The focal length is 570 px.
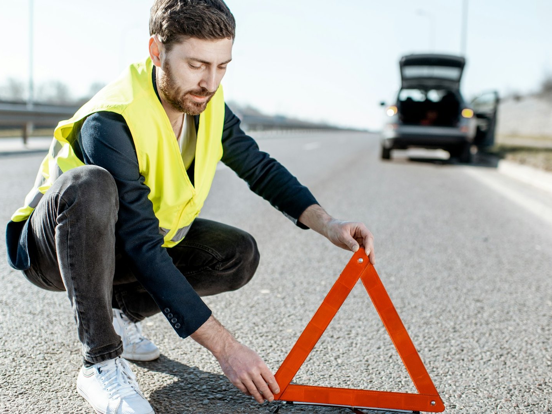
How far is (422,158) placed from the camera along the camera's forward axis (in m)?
15.6

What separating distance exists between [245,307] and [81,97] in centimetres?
3083

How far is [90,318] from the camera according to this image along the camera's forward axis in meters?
1.76

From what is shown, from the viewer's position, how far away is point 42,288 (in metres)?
2.13

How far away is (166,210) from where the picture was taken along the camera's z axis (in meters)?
1.99

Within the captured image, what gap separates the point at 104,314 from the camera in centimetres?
177

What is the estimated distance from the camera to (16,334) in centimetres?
242

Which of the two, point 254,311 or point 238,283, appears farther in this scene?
point 254,311

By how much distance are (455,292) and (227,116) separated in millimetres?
1812

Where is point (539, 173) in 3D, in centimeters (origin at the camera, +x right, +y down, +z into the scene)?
(437, -56, 933)

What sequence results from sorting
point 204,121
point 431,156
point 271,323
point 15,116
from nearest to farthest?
point 204,121
point 271,323
point 15,116
point 431,156

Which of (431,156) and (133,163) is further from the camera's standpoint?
(431,156)

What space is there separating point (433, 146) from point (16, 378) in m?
11.7

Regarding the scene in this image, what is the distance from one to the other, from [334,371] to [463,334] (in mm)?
790

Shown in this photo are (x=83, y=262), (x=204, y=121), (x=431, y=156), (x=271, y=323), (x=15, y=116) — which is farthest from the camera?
(x=431, y=156)

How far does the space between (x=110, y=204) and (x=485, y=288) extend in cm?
250

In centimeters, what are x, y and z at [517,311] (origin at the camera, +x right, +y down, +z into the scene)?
(129, 56, 300)

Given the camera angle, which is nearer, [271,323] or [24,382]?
[24,382]

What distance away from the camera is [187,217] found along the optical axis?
6.81 ft

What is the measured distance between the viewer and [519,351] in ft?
8.14

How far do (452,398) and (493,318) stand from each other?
98 centimetres

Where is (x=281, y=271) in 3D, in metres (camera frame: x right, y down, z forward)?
(0.03, 0.41, 3.63)

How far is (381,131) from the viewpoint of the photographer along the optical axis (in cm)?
1345
